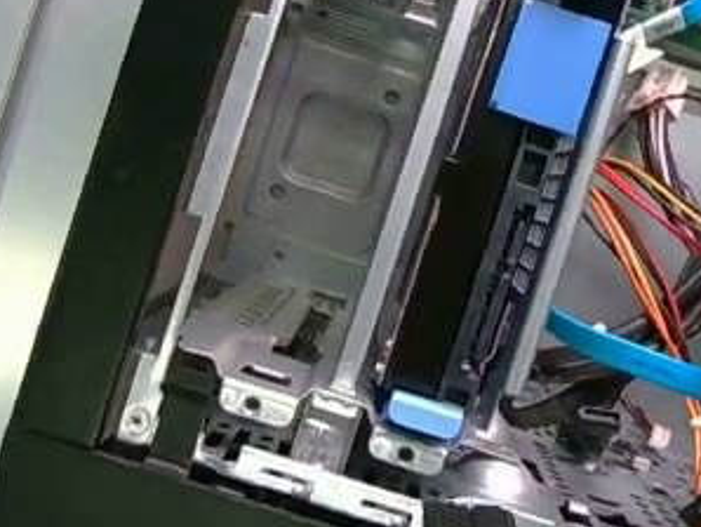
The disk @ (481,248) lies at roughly 8.4in from the camera.
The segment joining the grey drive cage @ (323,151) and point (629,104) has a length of 4.7in.
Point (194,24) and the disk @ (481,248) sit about 3.2in from each other.
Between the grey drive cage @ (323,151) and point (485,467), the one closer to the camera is point (485,467).
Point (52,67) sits 14.6in from the camera.
